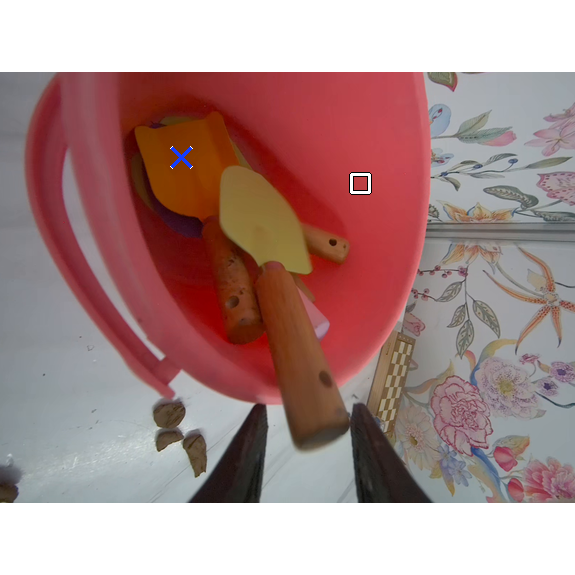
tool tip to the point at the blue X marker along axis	149 millimetres.
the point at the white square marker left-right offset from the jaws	Right: 44 millimetres.
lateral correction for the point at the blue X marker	Left.
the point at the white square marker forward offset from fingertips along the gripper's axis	165 millimetres.
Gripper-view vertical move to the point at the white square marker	Up.
